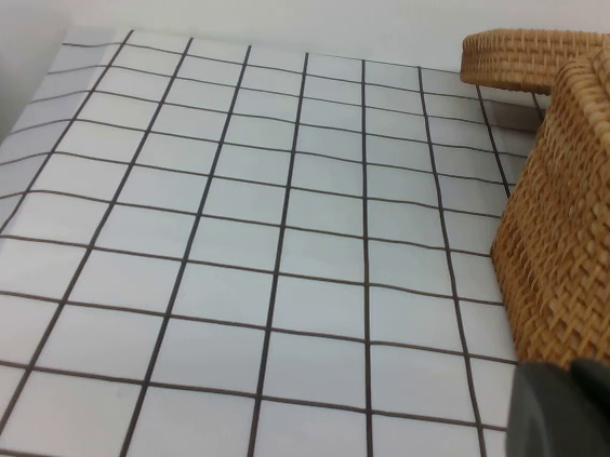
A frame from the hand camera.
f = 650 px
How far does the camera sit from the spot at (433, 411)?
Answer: Roughly 358 millimetres.
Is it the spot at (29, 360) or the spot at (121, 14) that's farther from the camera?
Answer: The spot at (121, 14).
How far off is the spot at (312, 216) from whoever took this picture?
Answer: Roughly 478 millimetres.
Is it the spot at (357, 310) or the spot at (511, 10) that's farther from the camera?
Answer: The spot at (511, 10).
